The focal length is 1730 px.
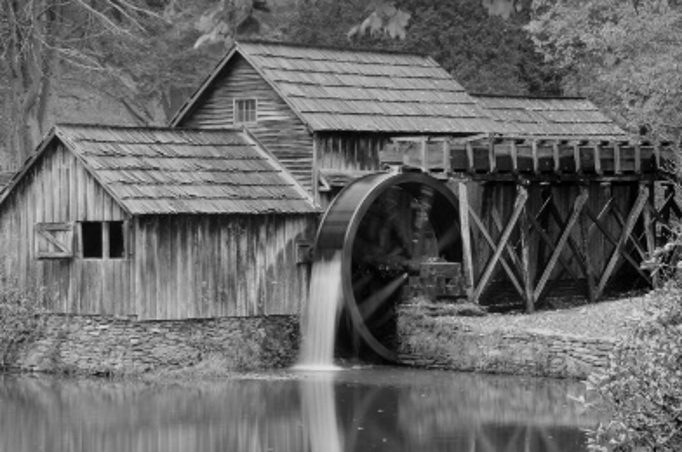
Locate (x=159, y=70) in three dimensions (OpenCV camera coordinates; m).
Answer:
(-4.55, -3.90, 43.23)

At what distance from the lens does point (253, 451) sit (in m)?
20.5

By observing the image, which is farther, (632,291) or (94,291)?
(632,291)

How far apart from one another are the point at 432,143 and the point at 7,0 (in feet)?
43.5

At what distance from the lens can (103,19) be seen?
39.1m

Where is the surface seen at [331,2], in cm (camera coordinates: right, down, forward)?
(-26, -597, 4619)

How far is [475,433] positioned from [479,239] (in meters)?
11.8

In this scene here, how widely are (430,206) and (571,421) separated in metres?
10.4

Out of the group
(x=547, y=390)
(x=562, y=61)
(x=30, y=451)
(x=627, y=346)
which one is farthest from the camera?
(x=562, y=61)

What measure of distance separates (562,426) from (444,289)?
8.93 m

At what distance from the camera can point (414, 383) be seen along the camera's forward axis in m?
26.9

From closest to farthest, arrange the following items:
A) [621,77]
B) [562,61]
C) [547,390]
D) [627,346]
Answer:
1. [627,346]
2. [547,390]
3. [621,77]
4. [562,61]

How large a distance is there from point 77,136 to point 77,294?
8.94 ft

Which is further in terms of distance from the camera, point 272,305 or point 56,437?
point 272,305

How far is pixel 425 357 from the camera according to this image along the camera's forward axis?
95.9 feet

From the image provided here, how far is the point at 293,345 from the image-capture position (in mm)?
30147

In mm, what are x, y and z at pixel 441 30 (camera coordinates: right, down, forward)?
(2610, -5110, 45243)

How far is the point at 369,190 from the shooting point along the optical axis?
29.9 m

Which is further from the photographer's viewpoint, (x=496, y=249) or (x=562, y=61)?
(x=562, y=61)

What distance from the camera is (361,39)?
4561 centimetres

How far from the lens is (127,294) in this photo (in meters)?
28.8

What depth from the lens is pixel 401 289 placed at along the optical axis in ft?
102

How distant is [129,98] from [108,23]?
10589 millimetres
